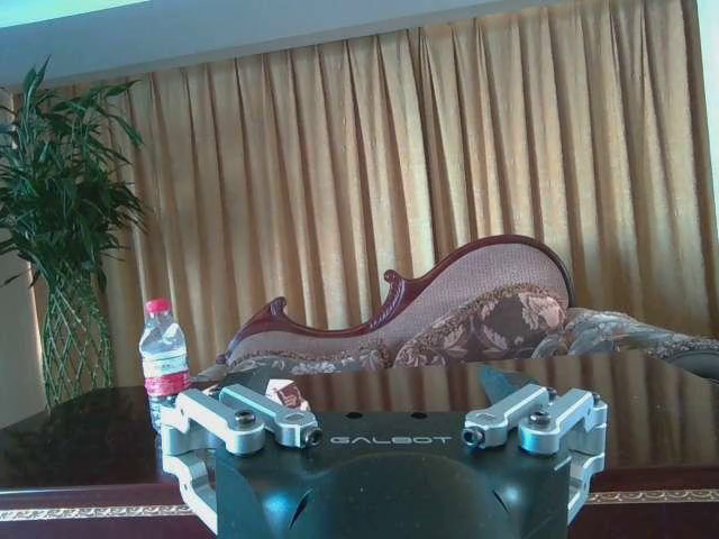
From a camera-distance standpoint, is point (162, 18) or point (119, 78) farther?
point (119, 78)

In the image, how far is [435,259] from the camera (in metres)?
2.545

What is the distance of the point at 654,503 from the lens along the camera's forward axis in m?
0.447

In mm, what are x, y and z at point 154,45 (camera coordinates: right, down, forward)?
(-1074, -1218, 2338)

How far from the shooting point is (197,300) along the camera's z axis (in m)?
2.802

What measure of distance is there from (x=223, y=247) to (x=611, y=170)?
2.347m

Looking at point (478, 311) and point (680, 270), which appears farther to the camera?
point (680, 270)

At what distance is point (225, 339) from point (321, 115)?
151.7 cm

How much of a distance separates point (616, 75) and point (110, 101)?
306.2 cm

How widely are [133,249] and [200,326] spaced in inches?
26.08

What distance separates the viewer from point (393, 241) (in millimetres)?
2616

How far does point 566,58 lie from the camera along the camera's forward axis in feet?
8.200

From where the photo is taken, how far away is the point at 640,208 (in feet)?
8.138

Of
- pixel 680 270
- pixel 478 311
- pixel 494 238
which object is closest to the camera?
pixel 478 311

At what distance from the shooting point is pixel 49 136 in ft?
7.229

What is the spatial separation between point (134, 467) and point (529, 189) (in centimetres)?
249.1

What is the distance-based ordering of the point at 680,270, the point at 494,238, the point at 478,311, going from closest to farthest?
the point at 478,311 → the point at 494,238 → the point at 680,270

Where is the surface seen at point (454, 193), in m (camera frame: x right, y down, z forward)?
(0.586, -0.464, 2.592)

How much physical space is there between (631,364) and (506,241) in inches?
51.37

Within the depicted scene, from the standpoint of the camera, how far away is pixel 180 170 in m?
2.771

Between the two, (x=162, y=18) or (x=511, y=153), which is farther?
(x=511, y=153)

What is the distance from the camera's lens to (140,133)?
109.34 inches

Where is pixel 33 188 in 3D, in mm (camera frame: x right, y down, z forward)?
(-1472, -386, 1994)
